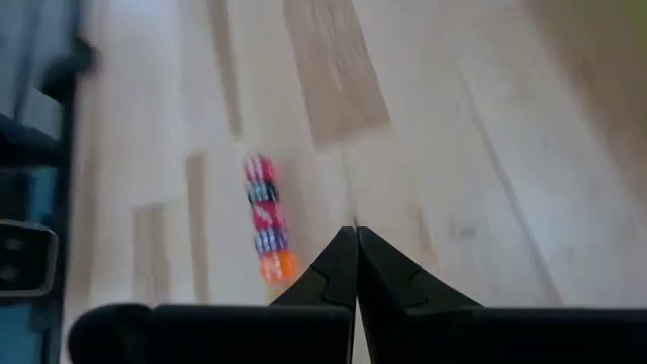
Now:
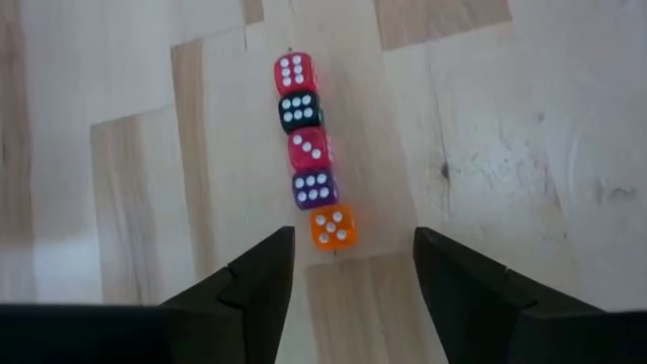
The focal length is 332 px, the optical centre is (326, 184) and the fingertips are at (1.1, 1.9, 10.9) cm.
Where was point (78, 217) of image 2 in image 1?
[120, 273]
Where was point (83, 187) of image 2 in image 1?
[126, 251]
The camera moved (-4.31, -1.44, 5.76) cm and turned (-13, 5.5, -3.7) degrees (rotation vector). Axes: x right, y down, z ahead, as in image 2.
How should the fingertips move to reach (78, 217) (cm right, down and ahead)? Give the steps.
In image 1: (120, 273)
Lens distortion: small
With the camera's turn undone = (120, 273) rotated by (13, -5.5, 3.7) degrees = (77, 184)
Shift in y = 184 - 217 = -33 px
Pixels from centre = 184 - 184 = 0 px
Depth = (focal length × move down - pixels from centre × move ahead) / shift = (332 × (-1.44) - 0 × 5.76) / (-33) = (-478.08 - 0) / (-33) = -478.08 / (-33) = 14.5 cm
Right of the camera ≈ -11.0 cm
Down from the camera ≈ 1.5 cm
Offset = (right, down, depth) - fingertips = (-11.0, 1.5, 14.5) - (1.1, 1.9, 10.9) = (-12.1, -0.4, 3.6) cm
Between the fingers? no
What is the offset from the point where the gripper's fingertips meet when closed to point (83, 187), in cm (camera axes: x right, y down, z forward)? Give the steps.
In image 1: (126, 251)
Lens distortion: small
With the camera's turn undone = (126, 251) rotated by (13, -5.5, 3.7) degrees = (82, 162)
Shift in y = 162 - 187 = -25 px
Pixels from centre = 162 - 184 = -22 px
Depth = (focal length × move down - pixels from centre × move ahead) / shift = (332 × (-1.44) - (-22) × 5.76) / (-25) = (-478.08 - (-126.72)) / (-25) = -351.36 / (-25) = 14.1 cm
Right of the camera ≈ -10.5 cm
Down from the camera ≈ 0.1 cm
Offset = (right, down, depth) - fingertips = (-10.5, 0.1, 14.1) - (1.1, 1.9, 10.9) = (-11.6, -1.8, 3.2) cm
Between the fingers? no
